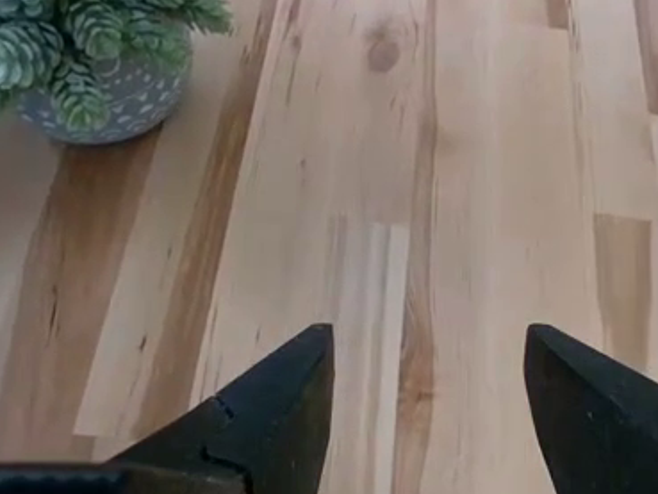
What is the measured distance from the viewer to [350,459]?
0.24 m

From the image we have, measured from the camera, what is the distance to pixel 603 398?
0.241 ft

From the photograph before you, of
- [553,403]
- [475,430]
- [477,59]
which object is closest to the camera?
[553,403]

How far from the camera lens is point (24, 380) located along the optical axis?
25.3 cm

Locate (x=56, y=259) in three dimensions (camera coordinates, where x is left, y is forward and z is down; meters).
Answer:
(0.124, 0.276, 0.006)

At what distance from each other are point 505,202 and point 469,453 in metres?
0.12

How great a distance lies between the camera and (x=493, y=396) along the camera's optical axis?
24.8 cm

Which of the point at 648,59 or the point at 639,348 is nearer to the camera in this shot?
the point at 639,348

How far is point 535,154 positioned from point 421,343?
0.12 m

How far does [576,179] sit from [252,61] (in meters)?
0.19

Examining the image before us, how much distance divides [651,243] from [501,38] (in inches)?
5.83

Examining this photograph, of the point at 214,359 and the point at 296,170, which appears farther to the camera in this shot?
the point at 296,170

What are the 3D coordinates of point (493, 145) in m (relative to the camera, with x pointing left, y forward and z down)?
(-0.088, 0.304, -0.055)

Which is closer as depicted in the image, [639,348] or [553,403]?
[553,403]

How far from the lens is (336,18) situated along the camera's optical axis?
0.34 m

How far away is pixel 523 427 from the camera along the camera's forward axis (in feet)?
0.80

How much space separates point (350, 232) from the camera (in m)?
0.28

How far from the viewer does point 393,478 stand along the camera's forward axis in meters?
0.23

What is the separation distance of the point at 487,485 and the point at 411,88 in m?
0.21

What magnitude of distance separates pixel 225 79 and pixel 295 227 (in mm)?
98

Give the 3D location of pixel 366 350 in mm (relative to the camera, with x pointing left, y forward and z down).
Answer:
(-17, 258, 46)

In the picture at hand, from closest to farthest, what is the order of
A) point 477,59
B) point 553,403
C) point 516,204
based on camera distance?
point 553,403 < point 516,204 < point 477,59

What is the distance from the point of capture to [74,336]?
0.26m
